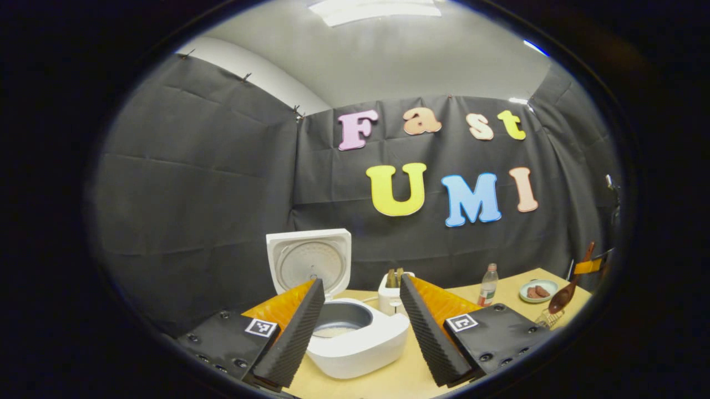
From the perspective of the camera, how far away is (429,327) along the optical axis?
6.5 cm

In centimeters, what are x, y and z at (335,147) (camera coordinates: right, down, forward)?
(-13.9, -42.7, 115.9)

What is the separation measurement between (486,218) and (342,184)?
88.5 cm

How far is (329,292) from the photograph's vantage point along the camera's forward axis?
514 mm

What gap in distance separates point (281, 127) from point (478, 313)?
4.707 feet

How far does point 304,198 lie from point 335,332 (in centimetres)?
92.7

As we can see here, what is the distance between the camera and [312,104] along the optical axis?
2534mm

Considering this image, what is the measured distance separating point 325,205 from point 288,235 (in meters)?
0.652

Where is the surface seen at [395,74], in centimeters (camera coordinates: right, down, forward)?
(59.1, -212.5, 191.2)

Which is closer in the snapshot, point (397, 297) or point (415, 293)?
point (415, 293)

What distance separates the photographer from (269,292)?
2.709 feet

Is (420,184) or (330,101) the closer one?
(420,184)

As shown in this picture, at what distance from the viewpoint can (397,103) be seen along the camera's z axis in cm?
105.9

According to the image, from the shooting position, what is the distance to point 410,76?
6.191ft

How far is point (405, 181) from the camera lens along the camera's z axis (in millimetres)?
962

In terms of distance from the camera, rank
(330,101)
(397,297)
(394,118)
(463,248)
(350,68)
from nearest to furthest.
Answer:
1. (397,297)
2. (463,248)
3. (394,118)
4. (350,68)
5. (330,101)

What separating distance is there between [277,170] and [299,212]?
0.355 m

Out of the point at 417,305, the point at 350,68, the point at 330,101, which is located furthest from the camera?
the point at 330,101

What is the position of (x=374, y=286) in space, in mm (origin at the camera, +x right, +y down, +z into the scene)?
(108, 557, 919)

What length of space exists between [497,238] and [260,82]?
9.554 ft

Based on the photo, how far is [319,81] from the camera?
2256mm

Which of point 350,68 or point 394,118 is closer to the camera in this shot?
point 394,118

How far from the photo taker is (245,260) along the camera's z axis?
0.751 m
